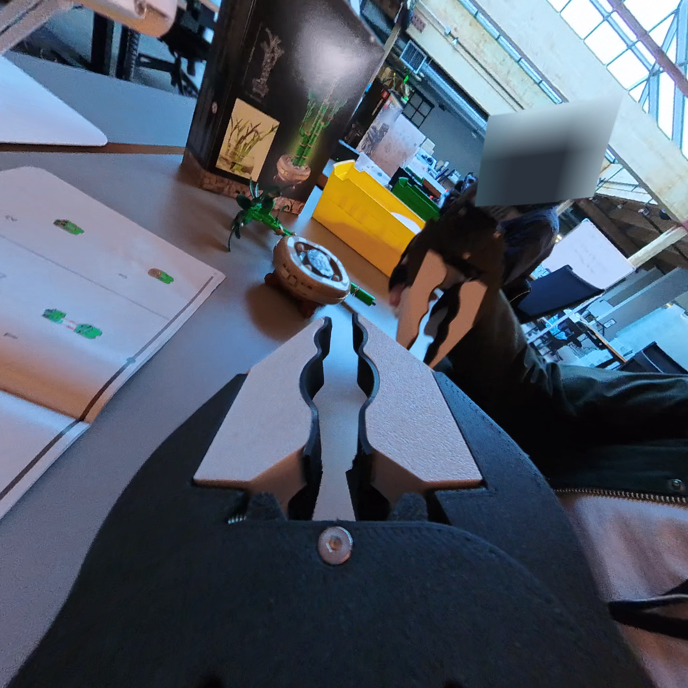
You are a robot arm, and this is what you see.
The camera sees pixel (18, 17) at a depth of 10 in.
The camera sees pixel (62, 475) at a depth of 6 in.
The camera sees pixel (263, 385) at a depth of 4 in.
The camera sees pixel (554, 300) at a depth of 47 in.
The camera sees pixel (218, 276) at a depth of 12 in.
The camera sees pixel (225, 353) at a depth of 10 in.
